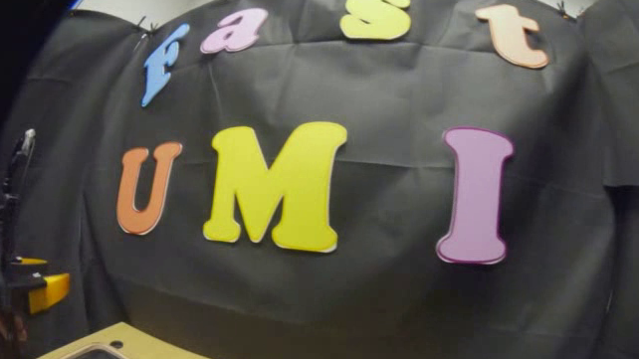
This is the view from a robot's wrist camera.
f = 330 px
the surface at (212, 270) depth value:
81.6 centimeters
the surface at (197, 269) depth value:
83.3 centimeters
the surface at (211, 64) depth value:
94.8 centimeters
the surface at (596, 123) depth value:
68.3 centimeters
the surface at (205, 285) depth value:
81.4 centimeters
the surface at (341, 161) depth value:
75.9 centimeters
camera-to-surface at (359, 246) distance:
71.0 centimeters
